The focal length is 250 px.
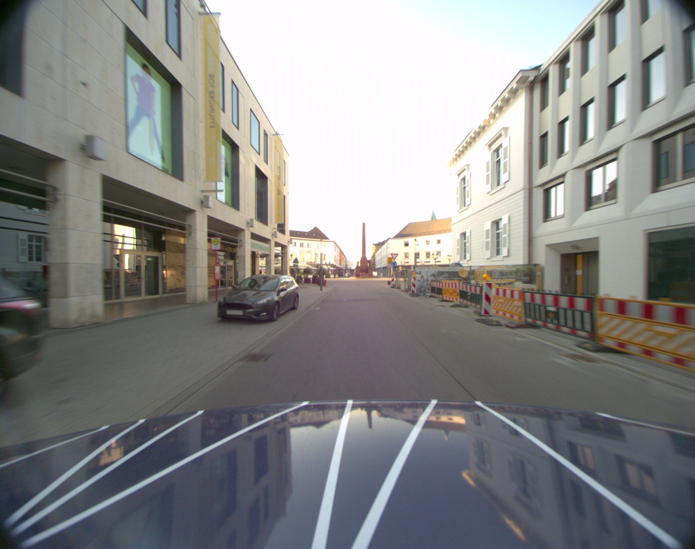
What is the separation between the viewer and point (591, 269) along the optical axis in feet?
40.8

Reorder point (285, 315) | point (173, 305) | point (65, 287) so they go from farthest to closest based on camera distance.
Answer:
point (173, 305)
point (285, 315)
point (65, 287)

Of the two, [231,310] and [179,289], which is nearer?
[231,310]

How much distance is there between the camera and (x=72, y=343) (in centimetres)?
602

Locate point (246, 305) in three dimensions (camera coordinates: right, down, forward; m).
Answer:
(-2.93, 0.91, 7.27)

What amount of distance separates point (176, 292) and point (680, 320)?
731 inches

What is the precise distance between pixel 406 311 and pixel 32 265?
35653mm

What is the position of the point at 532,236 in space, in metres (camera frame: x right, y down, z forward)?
(11.13, -2.27, 14.83)

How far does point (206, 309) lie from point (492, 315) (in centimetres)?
1149

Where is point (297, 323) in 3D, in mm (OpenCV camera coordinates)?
(-1707, 1697, 8606)

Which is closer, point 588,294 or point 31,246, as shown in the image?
point 588,294

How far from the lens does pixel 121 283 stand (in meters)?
11.3

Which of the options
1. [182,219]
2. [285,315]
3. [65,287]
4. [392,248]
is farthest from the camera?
[392,248]

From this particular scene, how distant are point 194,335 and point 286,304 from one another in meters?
3.14

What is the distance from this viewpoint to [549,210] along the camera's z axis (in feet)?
46.3

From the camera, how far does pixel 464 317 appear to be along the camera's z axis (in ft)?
30.7

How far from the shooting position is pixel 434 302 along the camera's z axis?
13930 millimetres

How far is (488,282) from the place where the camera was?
14.9 metres

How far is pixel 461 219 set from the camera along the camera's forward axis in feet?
78.4

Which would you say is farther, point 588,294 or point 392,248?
point 392,248

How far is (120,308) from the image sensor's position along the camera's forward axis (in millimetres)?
10393

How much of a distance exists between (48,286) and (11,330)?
502 centimetres

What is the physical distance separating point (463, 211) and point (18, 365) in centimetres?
2626
